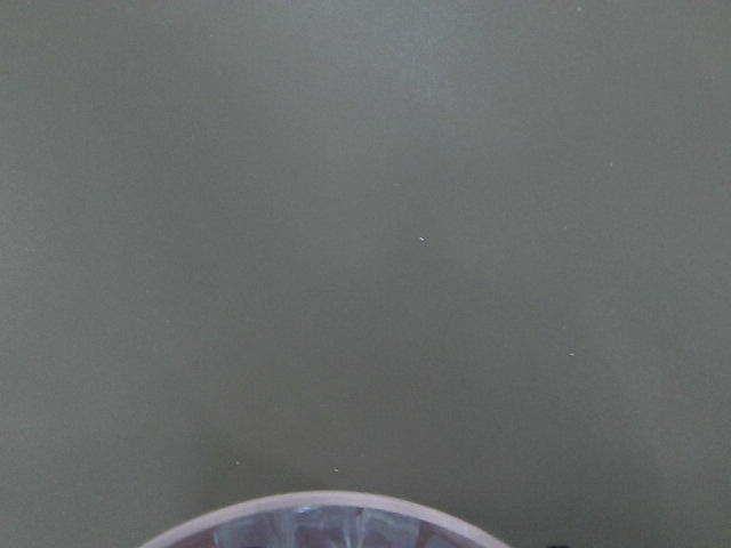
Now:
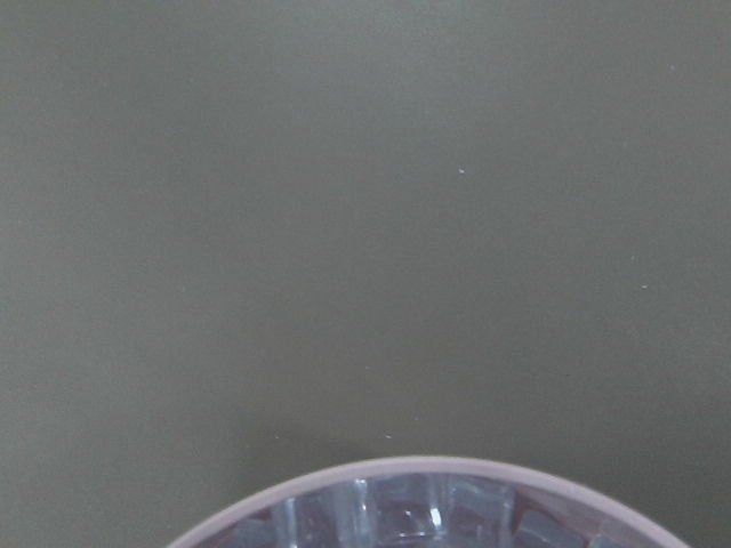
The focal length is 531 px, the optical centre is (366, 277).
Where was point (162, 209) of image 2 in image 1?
[156, 250]
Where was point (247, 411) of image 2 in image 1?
[213, 437]
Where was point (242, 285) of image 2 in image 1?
[220, 324]
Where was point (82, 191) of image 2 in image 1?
[86, 227]
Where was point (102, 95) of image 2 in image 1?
[113, 144]
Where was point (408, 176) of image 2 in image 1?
[375, 240]
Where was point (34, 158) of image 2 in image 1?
[47, 194]
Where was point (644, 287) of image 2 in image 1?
[571, 355]
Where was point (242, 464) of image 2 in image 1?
[204, 483]
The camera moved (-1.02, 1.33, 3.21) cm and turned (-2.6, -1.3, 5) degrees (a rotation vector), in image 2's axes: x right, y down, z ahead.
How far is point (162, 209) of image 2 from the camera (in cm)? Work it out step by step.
In image 1: (156, 250)
Lens distortion: small
Corrected for the turn = (156, 250) rotated by (2.6, 1.3, -5) degrees = (167, 244)
Parallax in y = 244 - 209 = 35 px
Pixels from centre = 244 - 277 = -33 px
Depth = (focal length · move down - pixels from centre · move ahead) / parallax = (531 · 1.33 - (-33) · 3.21) / 35 = (706.23 - (-105.93)) / 35 = 812.16 / 35 = 23.2 cm
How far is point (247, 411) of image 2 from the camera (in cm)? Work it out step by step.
In image 1: (213, 437)
Lens distortion: small
Corrected for the turn = (213, 437) rotated by (2.6, 1.3, -5) degrees = (241, 422)
Parallax in y = 422 - 411 = 11 px
Pixels from centre = 422 - 277 = 145 px
Depth = (focal length · move down - pixels from centre · move ahead) / parallax = (531 · 1.33 - 145 · 3.21) / 11 = (706.23 - 465.45) / 11 = 240.78 / 11 = 21.9 cm
